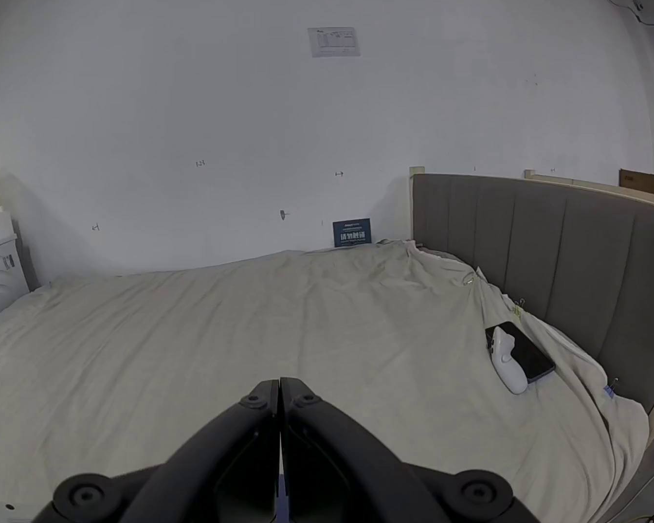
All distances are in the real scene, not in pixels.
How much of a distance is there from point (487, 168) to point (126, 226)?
186.8 cm

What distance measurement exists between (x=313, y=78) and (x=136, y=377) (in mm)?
1251

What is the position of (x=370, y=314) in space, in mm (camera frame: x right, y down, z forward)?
(103, 123, 641)

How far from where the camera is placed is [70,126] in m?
0.873

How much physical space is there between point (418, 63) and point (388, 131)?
16.07 inches

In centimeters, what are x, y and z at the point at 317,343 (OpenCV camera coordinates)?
(-1.8, 16.9, 55.3)

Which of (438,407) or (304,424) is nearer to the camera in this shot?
(304,424)

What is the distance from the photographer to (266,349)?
1.777 ft

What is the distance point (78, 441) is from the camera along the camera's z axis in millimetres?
255

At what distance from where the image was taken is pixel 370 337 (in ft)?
1.814

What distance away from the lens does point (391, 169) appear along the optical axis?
3.982 ft

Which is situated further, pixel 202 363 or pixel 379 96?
pixel 379 96

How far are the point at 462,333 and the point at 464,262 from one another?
32.9 cm

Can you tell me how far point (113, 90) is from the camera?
88.1 cm

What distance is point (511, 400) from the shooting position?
0.348m

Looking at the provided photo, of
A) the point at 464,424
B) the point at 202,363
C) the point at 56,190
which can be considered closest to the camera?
the point at 464,424

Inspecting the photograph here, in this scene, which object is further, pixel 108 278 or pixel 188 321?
pixel 108 278

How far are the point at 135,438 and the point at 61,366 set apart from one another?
350 mm

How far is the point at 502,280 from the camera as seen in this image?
2.041ft

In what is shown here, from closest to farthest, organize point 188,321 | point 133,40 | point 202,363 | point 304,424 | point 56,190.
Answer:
point 304,424
point 202,363
point 188,321
point 133,40
point 56,190

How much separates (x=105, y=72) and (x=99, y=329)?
1.246 m

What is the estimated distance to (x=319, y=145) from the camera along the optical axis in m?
1.138

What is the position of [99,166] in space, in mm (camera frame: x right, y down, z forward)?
(-1090, -477, 978)
